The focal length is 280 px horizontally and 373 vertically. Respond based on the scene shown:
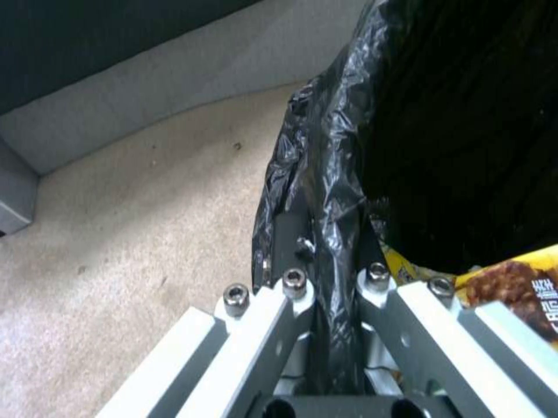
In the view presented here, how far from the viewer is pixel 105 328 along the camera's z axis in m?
0.407

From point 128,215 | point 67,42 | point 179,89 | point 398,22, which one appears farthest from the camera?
point 179,89

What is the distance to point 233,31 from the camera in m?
0.542

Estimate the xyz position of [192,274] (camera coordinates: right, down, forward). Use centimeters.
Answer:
(-12.9, 7.2, 42.6)

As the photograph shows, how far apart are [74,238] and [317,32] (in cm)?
54.9

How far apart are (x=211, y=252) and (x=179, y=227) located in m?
0.076

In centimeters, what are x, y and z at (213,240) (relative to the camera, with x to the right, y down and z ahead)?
(-10.3, 3.4, 44.4)

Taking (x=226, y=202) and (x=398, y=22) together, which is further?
(x=226, y=202)

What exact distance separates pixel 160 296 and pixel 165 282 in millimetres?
18

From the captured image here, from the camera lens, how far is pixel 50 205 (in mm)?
553

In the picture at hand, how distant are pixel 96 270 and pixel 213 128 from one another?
0.961ft

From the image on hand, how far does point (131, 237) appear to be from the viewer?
0.478 meters

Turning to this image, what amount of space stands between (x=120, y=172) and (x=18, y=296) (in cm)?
22.7

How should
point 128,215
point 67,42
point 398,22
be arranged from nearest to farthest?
1. point 398,22
2. point 67,42
3. point 128,215

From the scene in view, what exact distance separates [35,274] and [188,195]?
278 millimetres

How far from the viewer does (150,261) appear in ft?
1.472

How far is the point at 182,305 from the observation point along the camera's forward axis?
0.408 m

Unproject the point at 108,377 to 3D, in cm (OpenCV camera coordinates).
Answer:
(-22.8, 16.7, 37.2)

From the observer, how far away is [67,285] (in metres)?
0.453

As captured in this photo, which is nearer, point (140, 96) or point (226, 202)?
point (226, 202)

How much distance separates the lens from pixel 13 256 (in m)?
0.503

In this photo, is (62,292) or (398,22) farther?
(62,292)

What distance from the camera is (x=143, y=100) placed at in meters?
0.585
